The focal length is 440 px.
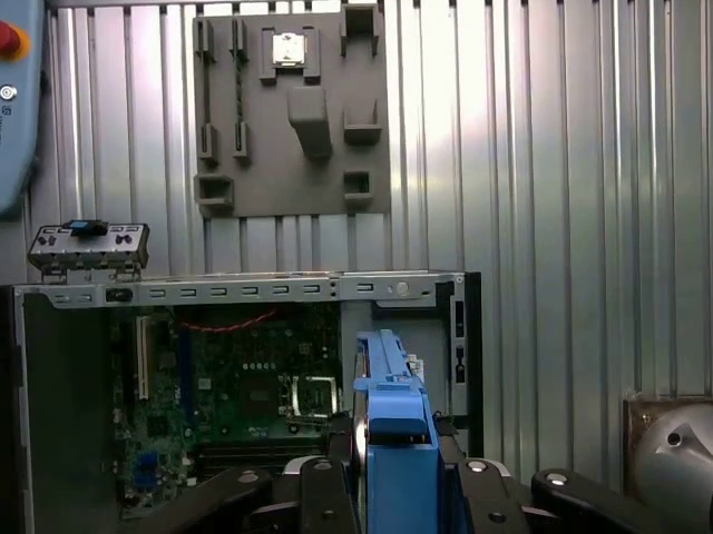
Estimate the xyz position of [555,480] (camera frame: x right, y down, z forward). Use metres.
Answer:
(0.047, 0.049, 0.103)

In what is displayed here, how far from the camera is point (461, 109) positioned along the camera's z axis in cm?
48.0

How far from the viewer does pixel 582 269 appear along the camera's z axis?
19.01 inches

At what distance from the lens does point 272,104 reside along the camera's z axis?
1.543 feet

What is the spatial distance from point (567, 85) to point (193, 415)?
0.542 m

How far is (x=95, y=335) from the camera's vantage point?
435 millimetres

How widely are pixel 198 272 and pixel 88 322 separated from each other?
115mm

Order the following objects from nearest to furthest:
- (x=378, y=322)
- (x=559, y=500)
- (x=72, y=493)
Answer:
(x=559, y=500) < (x=378, y=322) < (x=72, y=493)

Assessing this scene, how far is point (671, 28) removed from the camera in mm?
482

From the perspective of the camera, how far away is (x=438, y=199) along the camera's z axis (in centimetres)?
48.1

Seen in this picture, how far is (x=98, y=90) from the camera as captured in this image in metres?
0.475

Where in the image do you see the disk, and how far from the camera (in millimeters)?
(391, 412), 130 millimeters

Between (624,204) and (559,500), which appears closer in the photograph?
(559,500)

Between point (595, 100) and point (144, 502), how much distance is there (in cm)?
65.6

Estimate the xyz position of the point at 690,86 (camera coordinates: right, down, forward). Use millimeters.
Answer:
(369, -206, 483)

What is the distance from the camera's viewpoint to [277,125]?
47.1cm

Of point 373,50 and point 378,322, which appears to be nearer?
point 378,322

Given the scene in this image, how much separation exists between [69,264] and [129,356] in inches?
5.65
